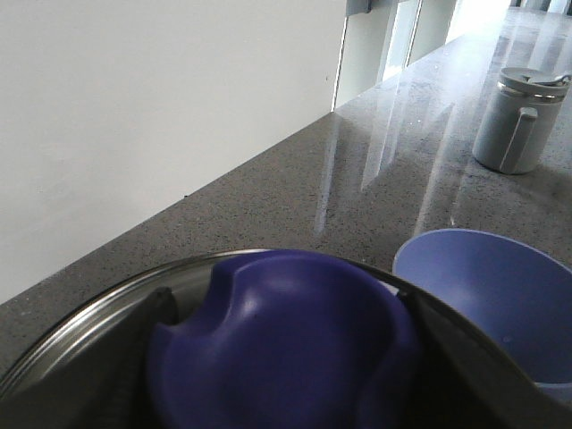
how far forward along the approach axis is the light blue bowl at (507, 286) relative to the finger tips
8.9 inches
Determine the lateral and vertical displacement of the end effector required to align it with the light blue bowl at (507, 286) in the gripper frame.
right by 7.5 inches, then down by 5.1 inches
